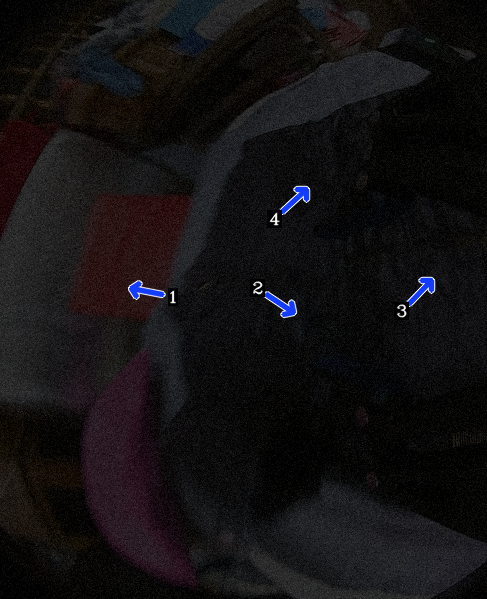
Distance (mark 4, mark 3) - 19 centimeters
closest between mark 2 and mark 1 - Mark 2
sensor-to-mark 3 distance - 16 centimeters
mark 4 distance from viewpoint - 27 centimeters
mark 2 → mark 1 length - 53 centimeters
